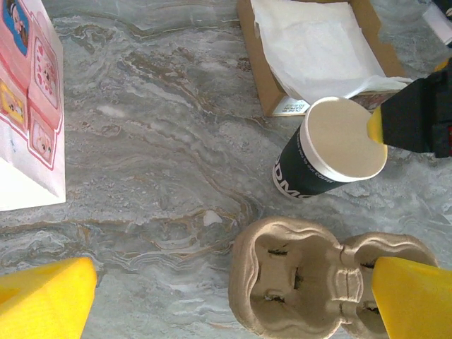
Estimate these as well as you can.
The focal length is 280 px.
Query: Figure out if the end effector must move up or down in its own image frame to point at the paper bag at column 32, row 105. Return JSON.
Result: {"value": "up"}
Query: Does the paper bag at column 32, row 105 appear on the right-hand side relative to the gripper? Return JSON.
Result: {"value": false}
Query: fingertips to the paper bag at column 32, row 105, forward component along the gripper's axis only? In centimetres, please. Return JSON.
Result: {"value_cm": 16.8}
